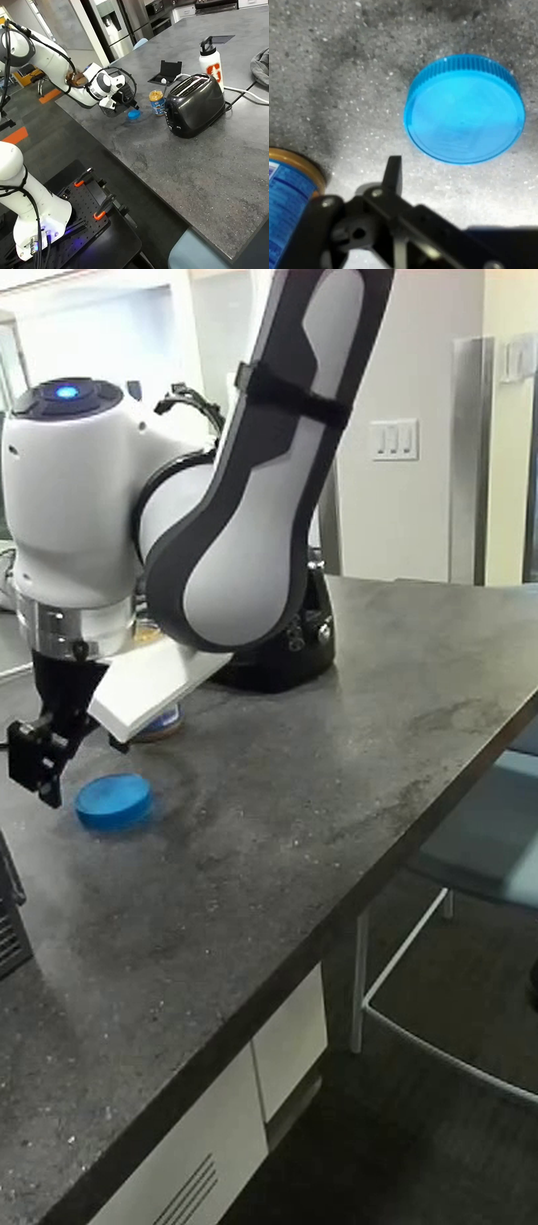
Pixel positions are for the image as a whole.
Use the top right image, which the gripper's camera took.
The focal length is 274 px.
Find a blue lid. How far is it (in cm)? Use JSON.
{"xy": [464, 116], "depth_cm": 14.7}
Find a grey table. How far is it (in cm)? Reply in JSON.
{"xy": [294, 74], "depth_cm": 17.1}
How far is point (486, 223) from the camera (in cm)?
26.3
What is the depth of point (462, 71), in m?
0.13
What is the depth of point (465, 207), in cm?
25.0
